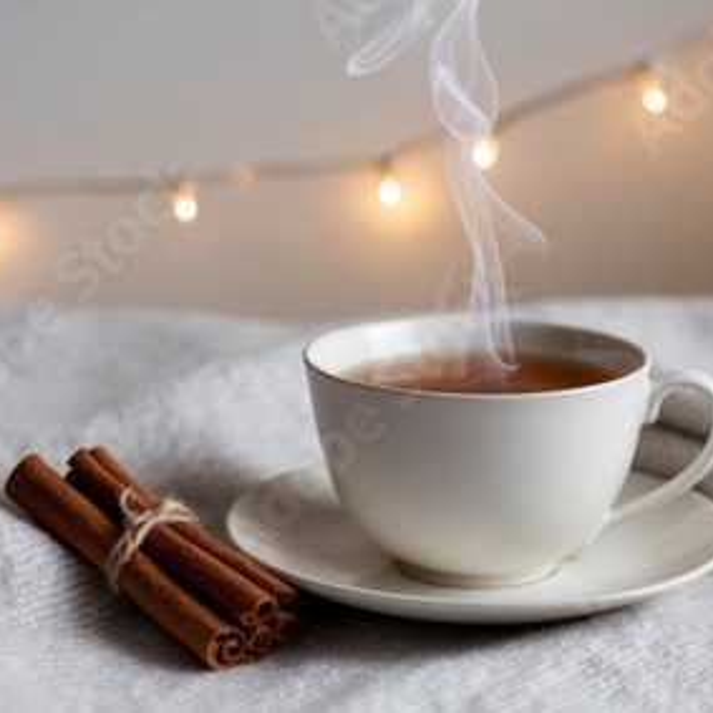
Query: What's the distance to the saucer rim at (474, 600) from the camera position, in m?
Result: 0.618m from the camera.
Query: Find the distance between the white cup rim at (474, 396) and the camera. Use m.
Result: 0.608m, roughly.
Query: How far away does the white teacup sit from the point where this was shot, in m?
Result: Approximately 0.617m.
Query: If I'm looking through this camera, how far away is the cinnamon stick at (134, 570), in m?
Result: It's roughly 0.632m from the lens.
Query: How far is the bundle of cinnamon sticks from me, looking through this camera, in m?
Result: Approximately 0.639m.
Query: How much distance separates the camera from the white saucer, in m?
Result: I'd estimate 0.647m.
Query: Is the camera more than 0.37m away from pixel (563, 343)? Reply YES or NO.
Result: YES
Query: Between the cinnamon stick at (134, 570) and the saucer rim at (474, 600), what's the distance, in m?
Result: That's roughly 0.097m.
